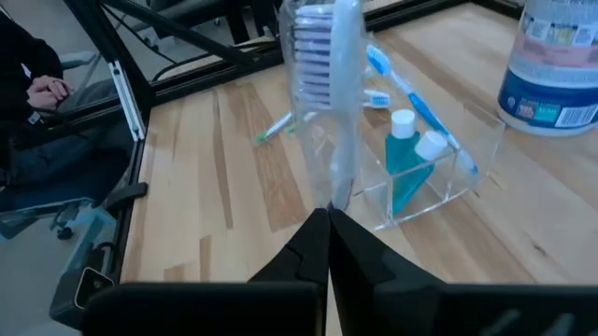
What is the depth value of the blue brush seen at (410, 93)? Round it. 31 cm
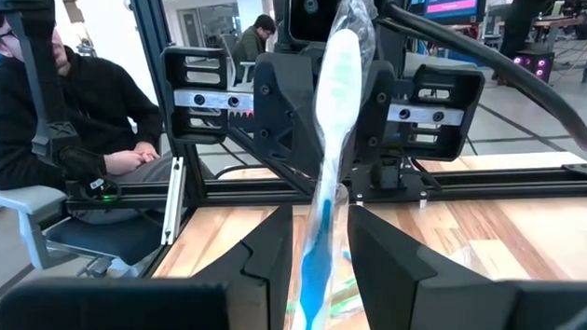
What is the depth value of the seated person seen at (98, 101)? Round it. 108 cm
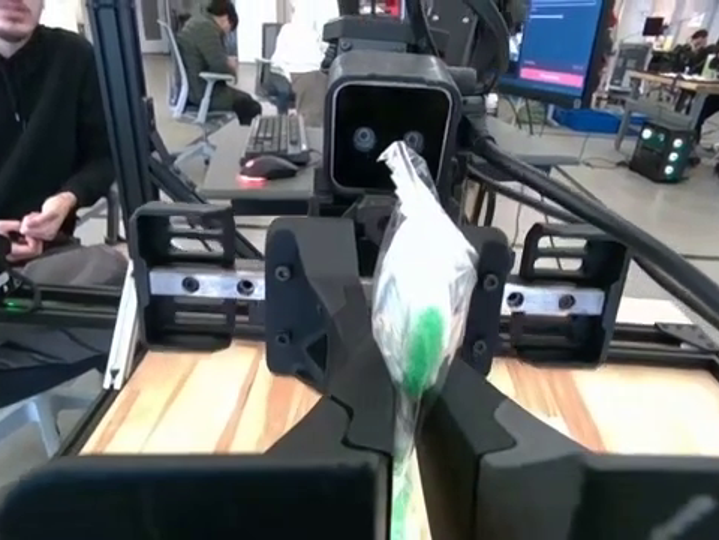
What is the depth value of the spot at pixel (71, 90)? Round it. 117 cm
